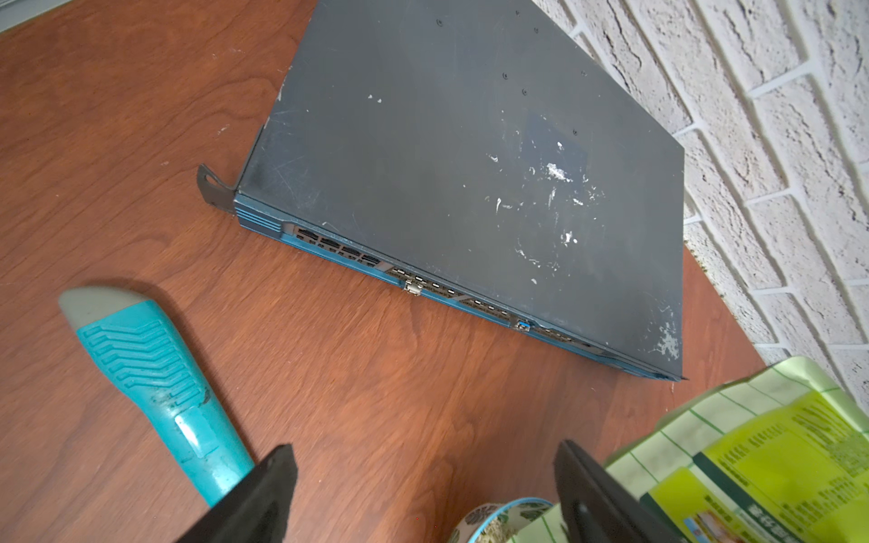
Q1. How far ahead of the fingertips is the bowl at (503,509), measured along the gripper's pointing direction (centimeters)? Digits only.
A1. 5.3

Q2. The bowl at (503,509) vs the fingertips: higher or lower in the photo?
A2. lower

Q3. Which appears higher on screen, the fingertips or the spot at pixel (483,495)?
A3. the fingertips

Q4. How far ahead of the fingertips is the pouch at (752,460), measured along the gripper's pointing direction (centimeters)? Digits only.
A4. 3.6

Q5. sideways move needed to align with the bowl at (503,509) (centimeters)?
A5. right 5.0

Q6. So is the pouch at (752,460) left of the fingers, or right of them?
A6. right

